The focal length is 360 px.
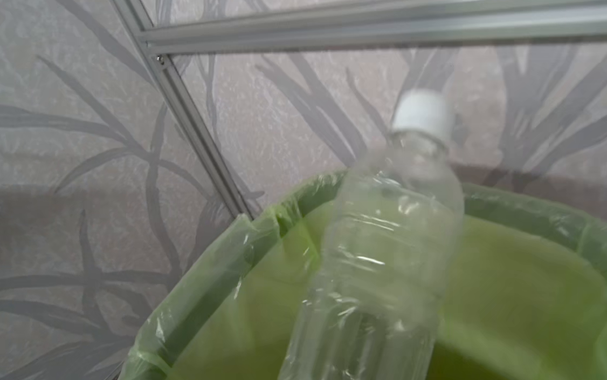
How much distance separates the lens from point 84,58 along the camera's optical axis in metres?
0.600

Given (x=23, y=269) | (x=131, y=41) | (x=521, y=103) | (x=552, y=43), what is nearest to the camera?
(x=552, y=43)

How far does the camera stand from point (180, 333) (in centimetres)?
25.3

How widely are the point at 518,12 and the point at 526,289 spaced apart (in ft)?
0.624

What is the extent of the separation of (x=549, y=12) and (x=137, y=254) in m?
0.703

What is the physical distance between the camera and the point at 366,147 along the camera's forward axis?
484 mm

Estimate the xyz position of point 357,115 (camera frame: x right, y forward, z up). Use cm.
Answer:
(7.0, 46.2, 8.5)

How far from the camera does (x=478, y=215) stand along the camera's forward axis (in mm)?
256

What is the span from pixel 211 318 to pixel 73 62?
1.632 feet

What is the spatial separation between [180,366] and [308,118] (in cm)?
35.9

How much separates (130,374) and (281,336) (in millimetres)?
136

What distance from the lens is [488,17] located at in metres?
0.282

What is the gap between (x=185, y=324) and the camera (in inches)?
10.12

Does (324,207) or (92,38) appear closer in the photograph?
(324,207)

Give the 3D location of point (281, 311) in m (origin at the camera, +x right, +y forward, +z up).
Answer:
(-0.019, 0.325, -0.103)

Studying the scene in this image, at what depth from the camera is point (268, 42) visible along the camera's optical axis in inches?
18.09

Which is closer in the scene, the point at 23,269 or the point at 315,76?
the point at 315,76

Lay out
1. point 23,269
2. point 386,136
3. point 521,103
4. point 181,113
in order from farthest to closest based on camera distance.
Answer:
point 181,113, point 23,269, point 386,136, point 521,103

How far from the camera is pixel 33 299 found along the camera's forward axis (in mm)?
600

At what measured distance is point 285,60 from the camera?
0.485m

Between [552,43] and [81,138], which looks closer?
[552,43]

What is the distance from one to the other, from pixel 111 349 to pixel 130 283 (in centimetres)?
12.2

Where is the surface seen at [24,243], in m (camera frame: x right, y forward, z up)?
(-0.421, 0.582, -0.079)
